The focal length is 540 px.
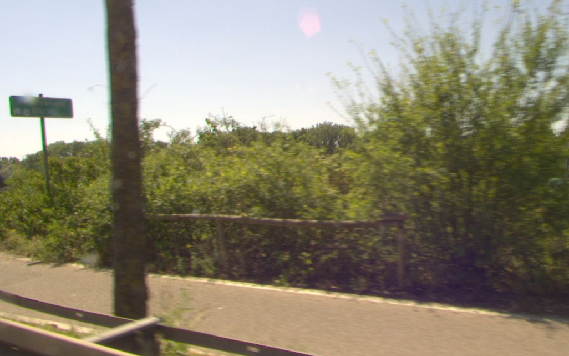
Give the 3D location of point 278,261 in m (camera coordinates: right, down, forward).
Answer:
(-0.05, 0.95, 6.48)

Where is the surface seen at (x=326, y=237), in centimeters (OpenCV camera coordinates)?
(50, 68, 645)

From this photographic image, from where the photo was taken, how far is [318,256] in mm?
6268

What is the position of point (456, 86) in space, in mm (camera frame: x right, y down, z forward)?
(1743, -889, 5348)

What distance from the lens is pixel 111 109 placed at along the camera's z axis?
140 inches

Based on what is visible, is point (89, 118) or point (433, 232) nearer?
point (433, 232)

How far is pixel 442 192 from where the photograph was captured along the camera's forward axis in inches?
208

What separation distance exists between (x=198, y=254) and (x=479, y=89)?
411 centimetres

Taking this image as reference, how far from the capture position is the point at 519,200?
5083 mm

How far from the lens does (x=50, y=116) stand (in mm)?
10258

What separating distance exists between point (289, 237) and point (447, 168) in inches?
86.2

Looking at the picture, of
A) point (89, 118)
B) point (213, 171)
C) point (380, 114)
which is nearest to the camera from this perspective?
point (380, 114)

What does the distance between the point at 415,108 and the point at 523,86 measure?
3.71 feet

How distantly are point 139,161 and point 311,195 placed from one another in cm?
303

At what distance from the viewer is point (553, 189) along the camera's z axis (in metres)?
4.93

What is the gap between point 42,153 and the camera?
1076cm

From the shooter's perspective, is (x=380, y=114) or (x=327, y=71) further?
(x=380, y=114)

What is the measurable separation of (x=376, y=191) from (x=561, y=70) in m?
2.34

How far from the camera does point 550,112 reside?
17.2ft

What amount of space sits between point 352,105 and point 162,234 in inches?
134

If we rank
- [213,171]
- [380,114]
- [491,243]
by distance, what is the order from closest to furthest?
[491,243] < [380,114] < [213,171]

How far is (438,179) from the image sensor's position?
208 inches

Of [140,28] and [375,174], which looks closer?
[140,28]
